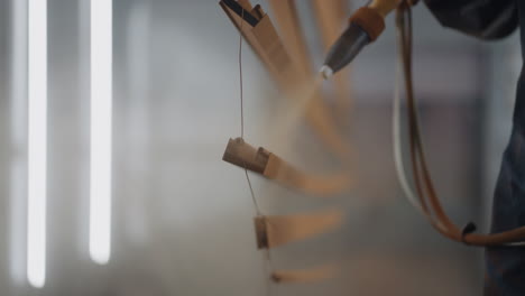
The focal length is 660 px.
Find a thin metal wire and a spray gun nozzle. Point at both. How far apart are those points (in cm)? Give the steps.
Thin metal wire: pixel (241, 75), depth ≈ 138.2 cm
Spray gun nozzle: pixel (344, 49), depth ≈ 140.8 cm
Difference in the image plane ≈ 22.7 cm
Depth difference = 140.8 − 138.2 = 2.6 cm
Straight-line distance = √(difference in the image plane² + depth difference²) = √(22.7² + 2.6²) = 22.8 cm
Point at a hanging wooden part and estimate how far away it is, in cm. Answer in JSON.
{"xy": [282, 169], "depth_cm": 140.8}
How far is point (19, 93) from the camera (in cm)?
149.9
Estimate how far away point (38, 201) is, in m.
1.573
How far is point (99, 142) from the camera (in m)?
1.604
